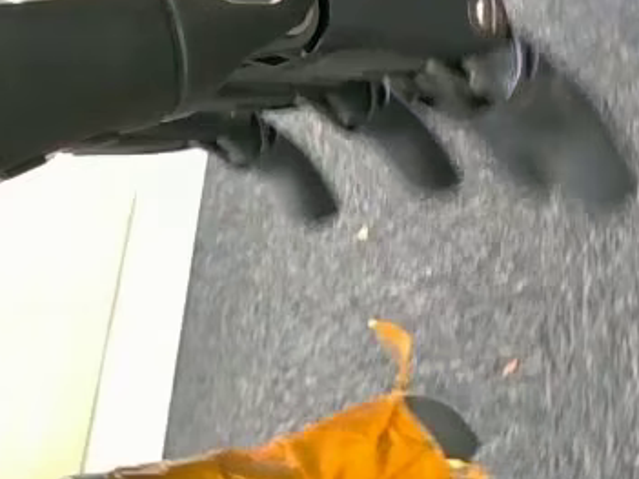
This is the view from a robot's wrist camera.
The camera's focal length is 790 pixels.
In camera coordinates, the spot at pixel column 567, row 476 has a depth of 60.4 cm.
The image puts the spot at pixel column 512, row 275 at a depth of 72.5 cm.
From the lens, the spot at pixel column 215, row 387 is about 106.3 cm away.
Measured from the camera, the closer of the spot at pixel column 599, row 388 and the spot at pixel column 272, row 288 is the spot at pixel column 599, row 388.
Measured from the camera, the farther of the spot at pixel column 481, row 263 and the spot at pixel column 243, row 212 is the spot at pixel column 243, row 212.
